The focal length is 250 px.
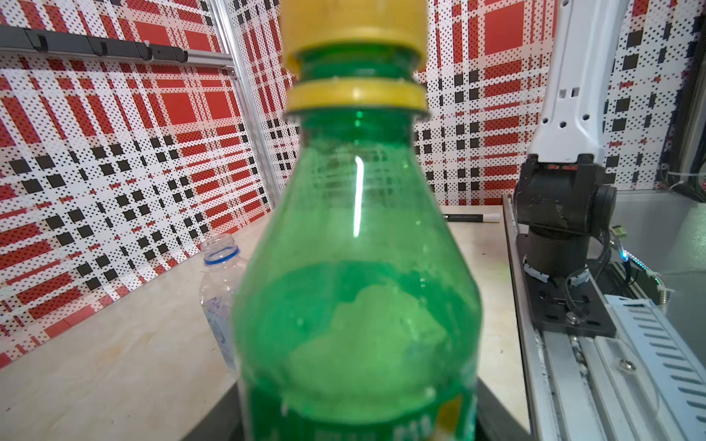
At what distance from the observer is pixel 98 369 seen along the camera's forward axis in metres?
0.350

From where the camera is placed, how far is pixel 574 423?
20.4 cm

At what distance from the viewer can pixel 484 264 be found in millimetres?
402

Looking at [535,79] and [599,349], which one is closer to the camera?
[599,349]

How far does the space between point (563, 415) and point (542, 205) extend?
185 millimetres

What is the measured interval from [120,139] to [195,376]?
53.6cm

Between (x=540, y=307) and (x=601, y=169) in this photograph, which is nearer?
(x=601, y=169)

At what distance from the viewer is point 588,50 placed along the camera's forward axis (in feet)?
0.797

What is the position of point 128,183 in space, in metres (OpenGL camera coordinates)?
(-0.526, 0.073, -0.571)

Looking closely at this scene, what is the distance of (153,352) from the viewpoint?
357mm

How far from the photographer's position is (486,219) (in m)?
0.516

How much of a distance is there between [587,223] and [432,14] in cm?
51.1

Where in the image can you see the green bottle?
(355, 305)

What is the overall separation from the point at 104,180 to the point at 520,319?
802 mm

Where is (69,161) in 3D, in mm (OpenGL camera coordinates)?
(-565, 103, -485)

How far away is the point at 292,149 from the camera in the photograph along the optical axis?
83.2cm

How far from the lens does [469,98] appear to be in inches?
22.49

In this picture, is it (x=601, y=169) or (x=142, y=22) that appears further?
(x=142, y=22)
